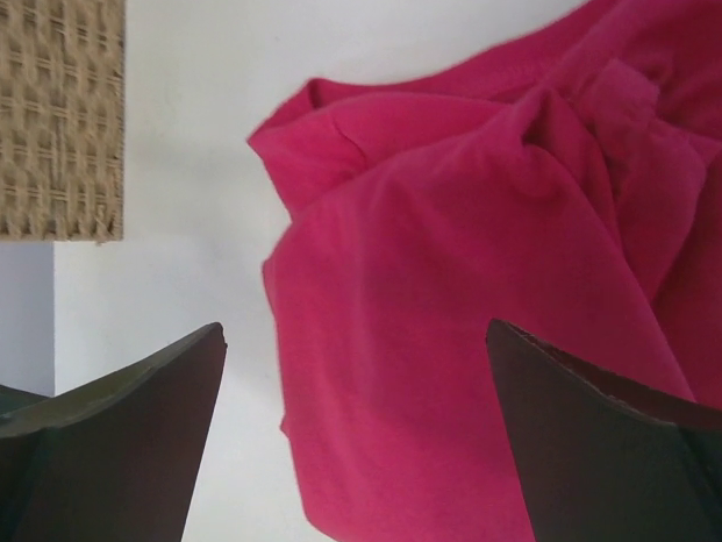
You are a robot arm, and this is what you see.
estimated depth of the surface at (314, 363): 21.6 cm
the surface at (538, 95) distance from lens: 16.0 cm
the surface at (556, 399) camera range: 9.9 cm
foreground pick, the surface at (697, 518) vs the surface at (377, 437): the surface at (697, 518)
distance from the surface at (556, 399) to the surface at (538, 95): 11.1 cm
